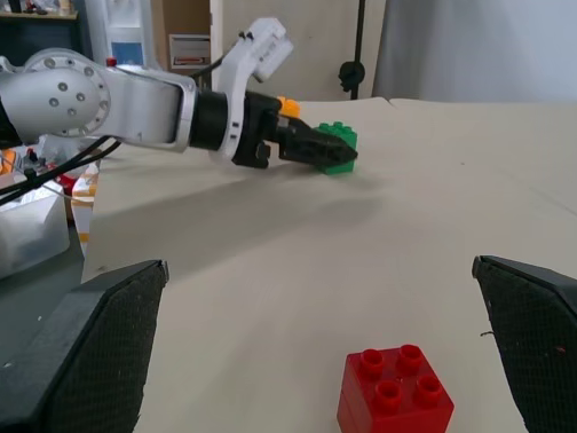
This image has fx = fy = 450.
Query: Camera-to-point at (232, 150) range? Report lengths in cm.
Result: 36.5 centimetres
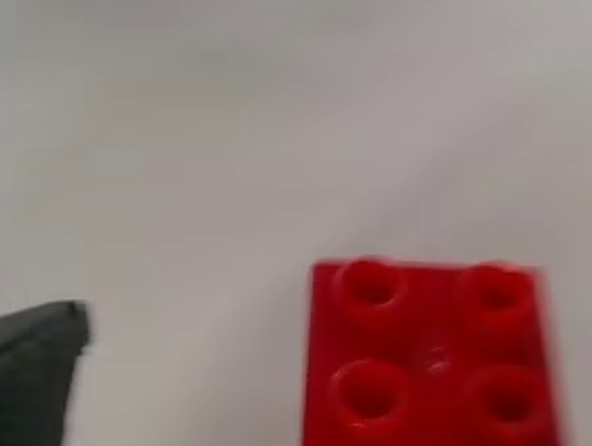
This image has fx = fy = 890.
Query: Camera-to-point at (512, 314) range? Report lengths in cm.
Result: 11.2 centimetres
